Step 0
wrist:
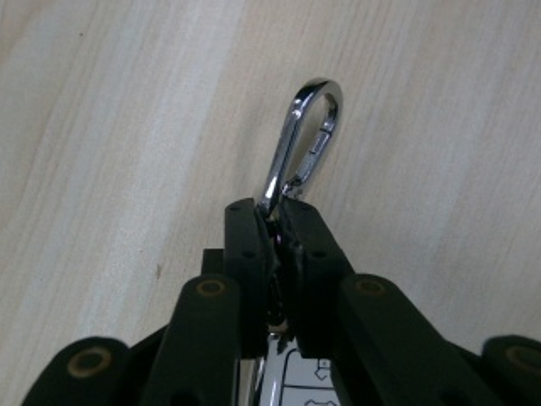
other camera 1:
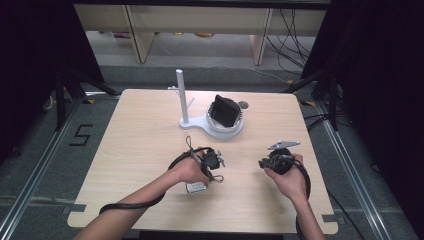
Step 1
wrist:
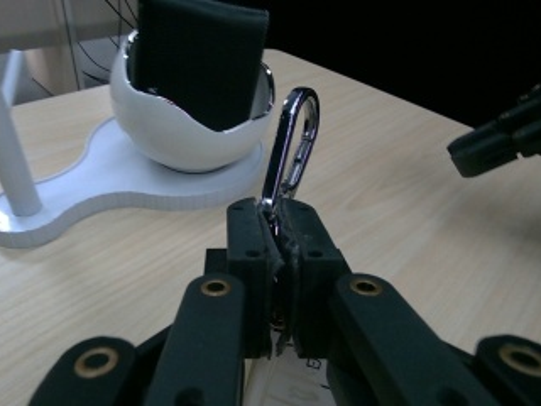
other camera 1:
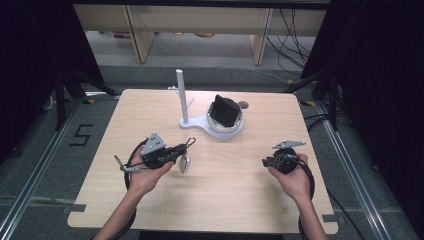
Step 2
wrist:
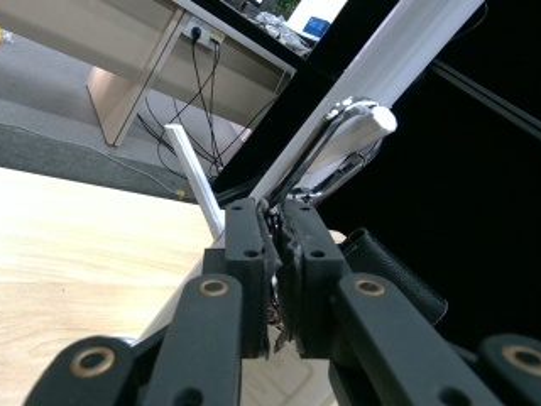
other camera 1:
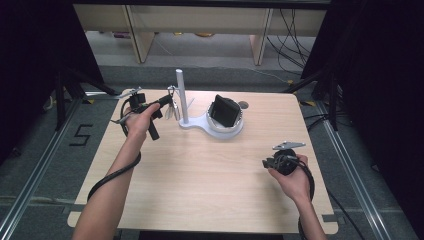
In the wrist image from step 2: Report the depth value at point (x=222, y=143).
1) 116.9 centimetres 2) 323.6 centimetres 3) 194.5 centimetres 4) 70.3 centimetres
3) 194.5 centimetres
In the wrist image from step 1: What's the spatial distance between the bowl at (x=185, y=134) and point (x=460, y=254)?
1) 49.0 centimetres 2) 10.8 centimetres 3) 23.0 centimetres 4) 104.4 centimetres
3) 23.0 centimetres
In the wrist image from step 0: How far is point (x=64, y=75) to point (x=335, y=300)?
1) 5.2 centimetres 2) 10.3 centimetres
2) 10.3 centimetres
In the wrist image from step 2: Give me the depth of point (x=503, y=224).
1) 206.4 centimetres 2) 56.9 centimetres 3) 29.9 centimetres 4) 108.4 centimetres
4) 108.4 centimetres
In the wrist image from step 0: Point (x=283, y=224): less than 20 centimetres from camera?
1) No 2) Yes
2) Yes
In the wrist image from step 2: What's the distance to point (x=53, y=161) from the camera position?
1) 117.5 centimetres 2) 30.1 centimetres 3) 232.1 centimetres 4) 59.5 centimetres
1) 117.5 centimetres
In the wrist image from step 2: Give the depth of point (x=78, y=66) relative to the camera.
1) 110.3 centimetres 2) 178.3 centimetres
2) 178.3 centimetres
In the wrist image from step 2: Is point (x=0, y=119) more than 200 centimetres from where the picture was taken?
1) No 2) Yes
1) No
